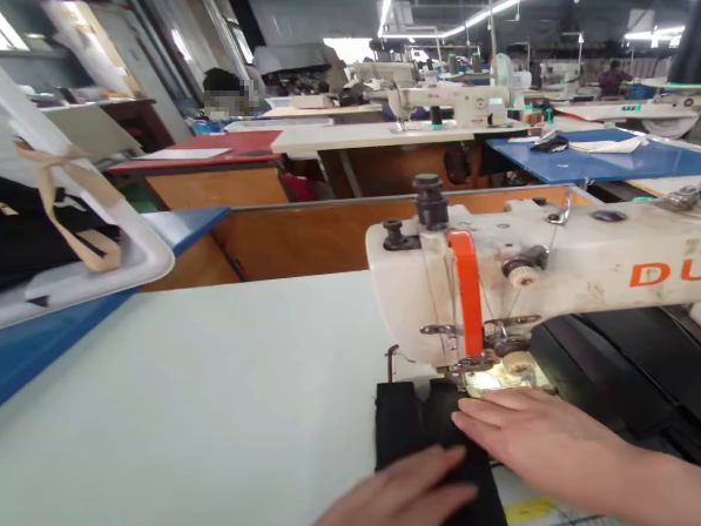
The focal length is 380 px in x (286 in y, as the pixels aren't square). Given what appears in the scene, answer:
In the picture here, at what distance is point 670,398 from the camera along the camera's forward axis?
229 mm

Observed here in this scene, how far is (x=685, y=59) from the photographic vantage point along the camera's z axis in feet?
1.198

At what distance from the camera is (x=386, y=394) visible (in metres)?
0.337

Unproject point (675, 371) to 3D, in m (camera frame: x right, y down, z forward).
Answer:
(0.272, 0.127, 0.248)

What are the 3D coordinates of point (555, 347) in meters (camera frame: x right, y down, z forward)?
(0.201, 0.115, 0.339)

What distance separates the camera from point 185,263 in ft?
3.544

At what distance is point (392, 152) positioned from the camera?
235.3 cm

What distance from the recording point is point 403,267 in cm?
20.4

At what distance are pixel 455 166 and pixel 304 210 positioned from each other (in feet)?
3.237

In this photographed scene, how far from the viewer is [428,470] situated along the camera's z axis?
22.9cm

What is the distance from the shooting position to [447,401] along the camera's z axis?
1.047 feet

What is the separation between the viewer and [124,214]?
613 mm

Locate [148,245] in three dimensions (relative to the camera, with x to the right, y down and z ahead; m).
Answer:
(-0.240, -0.025, 0.635)

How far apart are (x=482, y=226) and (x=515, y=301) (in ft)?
0.206

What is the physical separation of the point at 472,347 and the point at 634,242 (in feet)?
0.399
